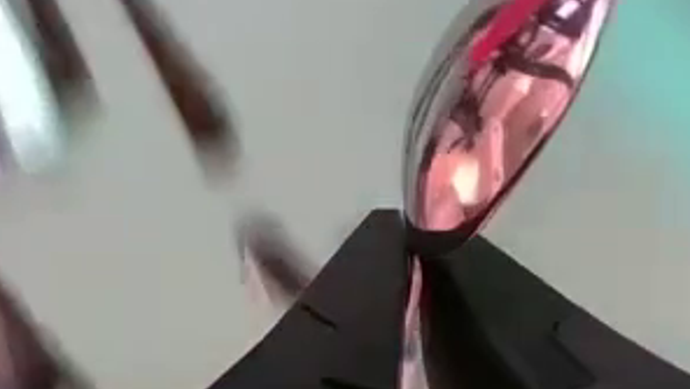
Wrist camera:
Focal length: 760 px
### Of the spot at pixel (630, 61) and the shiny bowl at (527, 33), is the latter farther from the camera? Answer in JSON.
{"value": false}

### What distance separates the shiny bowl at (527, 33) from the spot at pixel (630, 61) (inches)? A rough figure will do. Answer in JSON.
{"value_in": 4}

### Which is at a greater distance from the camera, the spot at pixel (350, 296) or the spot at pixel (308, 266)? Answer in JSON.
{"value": "spot at pixel (308, 266)"}

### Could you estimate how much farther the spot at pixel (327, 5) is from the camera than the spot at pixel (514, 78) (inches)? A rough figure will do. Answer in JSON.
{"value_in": 5}

